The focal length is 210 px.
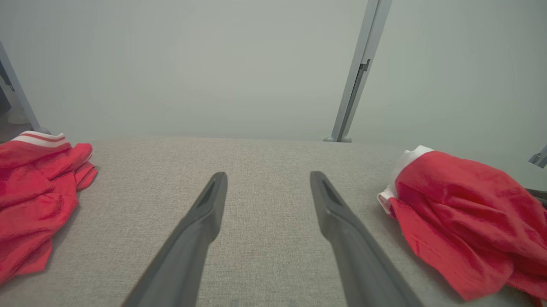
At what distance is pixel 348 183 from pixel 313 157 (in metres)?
0.083

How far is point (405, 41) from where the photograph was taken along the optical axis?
2.009ft

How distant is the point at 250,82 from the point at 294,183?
43.8 cm

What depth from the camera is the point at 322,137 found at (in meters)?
0.767

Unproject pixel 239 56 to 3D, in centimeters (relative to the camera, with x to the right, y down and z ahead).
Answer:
(-9.6, -29.7, 58.7)

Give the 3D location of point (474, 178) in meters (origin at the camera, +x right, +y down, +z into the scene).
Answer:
(0.211, 0.018, 0.214)

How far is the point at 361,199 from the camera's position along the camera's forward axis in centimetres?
28.2

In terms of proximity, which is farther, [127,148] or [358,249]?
[127,148]

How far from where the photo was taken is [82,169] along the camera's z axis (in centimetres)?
26.9

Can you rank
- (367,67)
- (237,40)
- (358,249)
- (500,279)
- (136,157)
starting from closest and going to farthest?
1. (358,249)
2. (500,279)
3. (136,157)
4. (237,40)
5. (367,67)

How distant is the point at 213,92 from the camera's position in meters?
0.635

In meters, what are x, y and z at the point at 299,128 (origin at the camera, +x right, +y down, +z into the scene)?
(0.088, -0.118, 0.733)

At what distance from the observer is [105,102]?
61.4cm

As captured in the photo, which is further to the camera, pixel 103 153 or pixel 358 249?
pixel 103 153

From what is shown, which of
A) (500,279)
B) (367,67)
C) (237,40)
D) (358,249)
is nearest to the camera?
(358,249)

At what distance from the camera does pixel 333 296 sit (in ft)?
0.589

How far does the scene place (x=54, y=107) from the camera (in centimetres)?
60.0

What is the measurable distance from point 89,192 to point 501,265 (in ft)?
1.481

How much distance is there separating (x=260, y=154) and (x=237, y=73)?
35.4 centimetres

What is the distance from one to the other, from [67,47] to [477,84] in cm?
126.5

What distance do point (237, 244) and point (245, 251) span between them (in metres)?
0.011

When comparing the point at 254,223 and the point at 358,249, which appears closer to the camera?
the point at 358,249

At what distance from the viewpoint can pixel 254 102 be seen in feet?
2.181
